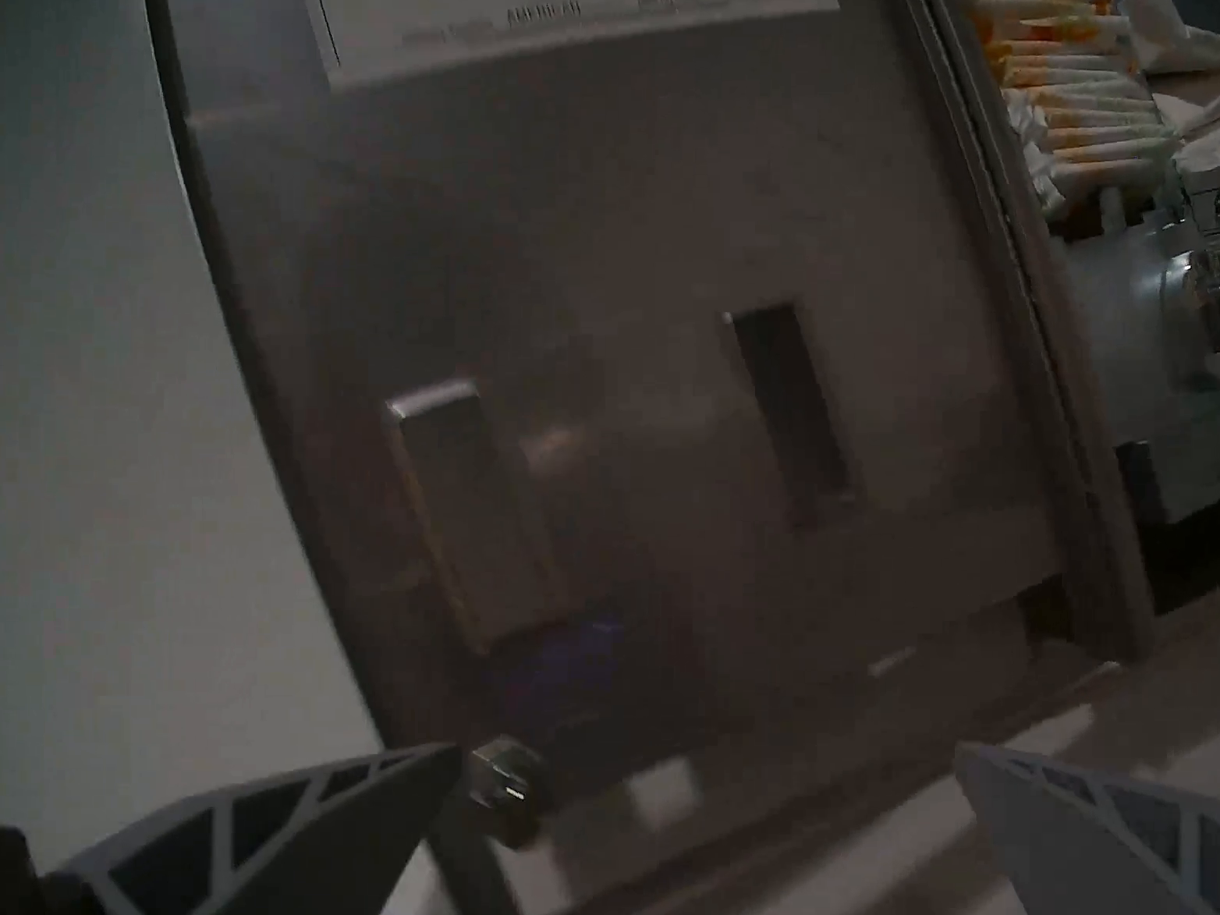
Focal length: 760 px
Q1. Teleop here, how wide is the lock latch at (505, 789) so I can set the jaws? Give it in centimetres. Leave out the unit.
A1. 2.6

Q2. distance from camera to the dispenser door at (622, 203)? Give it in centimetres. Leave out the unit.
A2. 27.1

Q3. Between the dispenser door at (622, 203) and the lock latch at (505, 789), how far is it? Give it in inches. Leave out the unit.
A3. 8.4

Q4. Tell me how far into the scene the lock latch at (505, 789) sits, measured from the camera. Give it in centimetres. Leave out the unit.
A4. 25.7

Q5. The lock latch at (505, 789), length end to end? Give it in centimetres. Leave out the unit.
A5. 3.9

